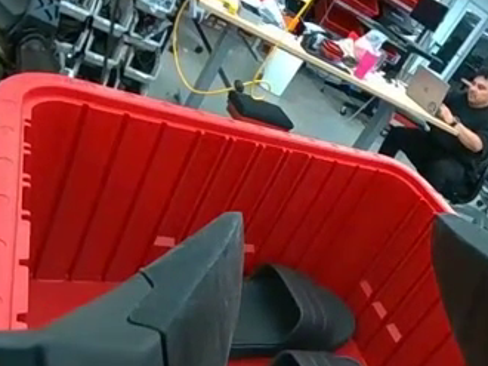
Question: If the end effector should aim straight at the black slide located at (296, 317), what in-plane move is needed, in cm?
Answer: left 0.5 cm / down 28.2 cm

Question: How far ahead along the tool axis is the black slide located at (296, 317) from the TCP, in cm?
Answer: 30.6 cm

